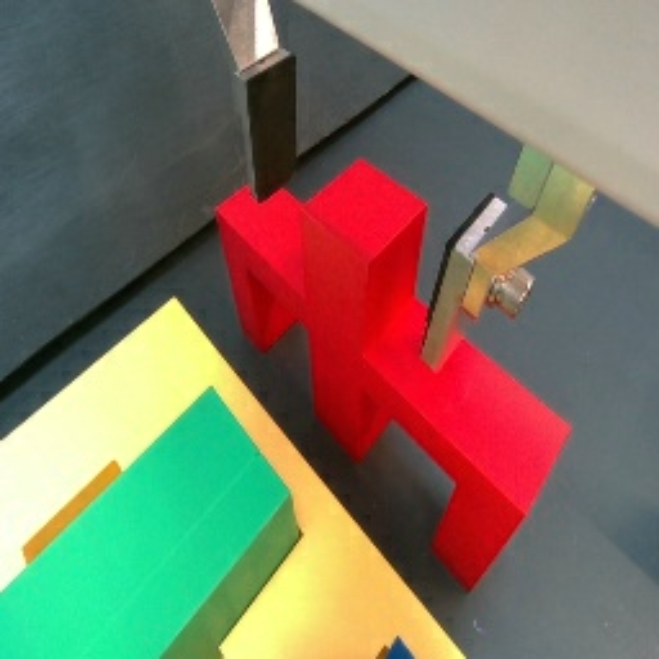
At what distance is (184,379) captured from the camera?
0.515 feet

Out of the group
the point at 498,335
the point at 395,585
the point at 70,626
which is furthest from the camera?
the point at 498,335

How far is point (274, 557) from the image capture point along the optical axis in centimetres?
11.7

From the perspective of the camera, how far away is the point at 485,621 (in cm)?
16.1

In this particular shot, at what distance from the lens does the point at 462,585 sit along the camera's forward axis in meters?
0.168

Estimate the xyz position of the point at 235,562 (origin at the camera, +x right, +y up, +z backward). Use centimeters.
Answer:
(-2.1, -4.3, -9.9)

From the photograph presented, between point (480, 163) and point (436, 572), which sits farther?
point (480, 163)

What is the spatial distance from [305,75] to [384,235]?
0.227 m

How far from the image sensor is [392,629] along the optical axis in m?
0.114

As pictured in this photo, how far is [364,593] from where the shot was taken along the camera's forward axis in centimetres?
11.8

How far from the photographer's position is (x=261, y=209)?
186mm

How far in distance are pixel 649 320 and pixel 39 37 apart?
1.213 feet

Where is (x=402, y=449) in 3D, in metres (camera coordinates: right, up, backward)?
(0.040, -0.043, -0.199)

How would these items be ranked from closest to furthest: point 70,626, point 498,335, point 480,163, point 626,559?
point 70,626
point 626,559
point 498,335
point 480,163

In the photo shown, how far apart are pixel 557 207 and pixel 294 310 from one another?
10.4cm

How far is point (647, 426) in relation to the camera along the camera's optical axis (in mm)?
201

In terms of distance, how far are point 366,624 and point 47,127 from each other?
25.2cm

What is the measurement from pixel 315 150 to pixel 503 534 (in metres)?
0.264

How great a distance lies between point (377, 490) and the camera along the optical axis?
0.622 feet

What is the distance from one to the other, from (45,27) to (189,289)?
0.134 metres

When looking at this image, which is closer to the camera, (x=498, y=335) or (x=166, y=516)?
(x=166, y=516)

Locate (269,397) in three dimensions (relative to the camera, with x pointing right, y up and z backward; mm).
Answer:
(-28, -26, -216)

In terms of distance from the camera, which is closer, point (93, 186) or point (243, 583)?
point (243, 583)
